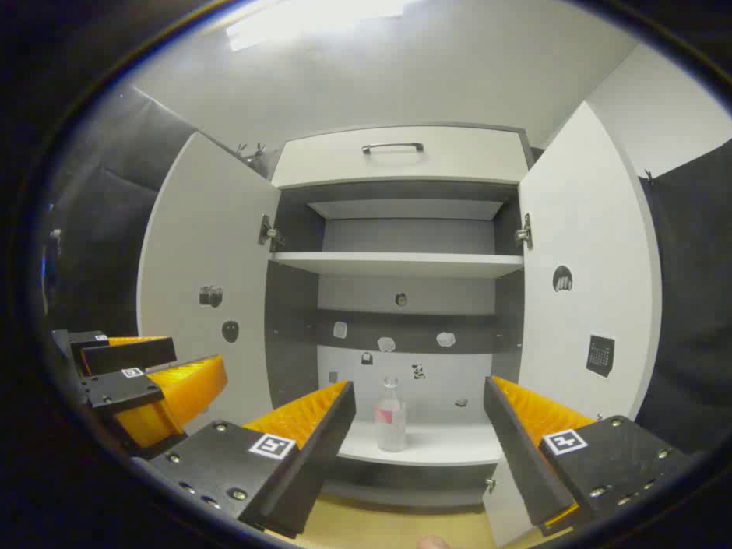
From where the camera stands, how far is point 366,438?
0.447 metres

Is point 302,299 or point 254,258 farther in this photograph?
point 302,299

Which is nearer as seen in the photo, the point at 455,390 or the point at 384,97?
the point at 455,390

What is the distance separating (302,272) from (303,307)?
100mm

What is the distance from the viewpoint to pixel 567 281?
0.704ft

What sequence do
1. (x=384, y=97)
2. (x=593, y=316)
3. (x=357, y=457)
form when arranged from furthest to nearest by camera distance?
1. (x=384, y=97)
2. (x=357, y=457)
3. (x=593, y=316)

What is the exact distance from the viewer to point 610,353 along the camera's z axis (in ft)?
0.405

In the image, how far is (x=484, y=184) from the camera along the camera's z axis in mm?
364

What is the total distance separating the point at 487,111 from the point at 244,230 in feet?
6.477

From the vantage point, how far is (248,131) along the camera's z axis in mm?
1586

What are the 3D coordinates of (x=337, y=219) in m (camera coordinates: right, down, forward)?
(-0.087, -0.180, 0.711)

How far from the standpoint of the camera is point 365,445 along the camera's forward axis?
0.407m

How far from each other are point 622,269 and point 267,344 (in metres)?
0.548

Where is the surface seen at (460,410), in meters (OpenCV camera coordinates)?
(0.248, 0.443, 0.568)

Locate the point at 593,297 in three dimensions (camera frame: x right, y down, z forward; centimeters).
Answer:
(21.5, 2.5, 16.2)

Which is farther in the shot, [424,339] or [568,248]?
[424,339]

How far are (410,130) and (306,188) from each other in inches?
9.51

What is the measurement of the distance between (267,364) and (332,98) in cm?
183.0

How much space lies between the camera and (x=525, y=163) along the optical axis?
0.342 meters

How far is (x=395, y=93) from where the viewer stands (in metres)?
1.271

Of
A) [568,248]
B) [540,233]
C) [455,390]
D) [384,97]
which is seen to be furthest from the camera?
[384,97]

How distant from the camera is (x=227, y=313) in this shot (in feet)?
1.132

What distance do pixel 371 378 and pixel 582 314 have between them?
1.931 ft
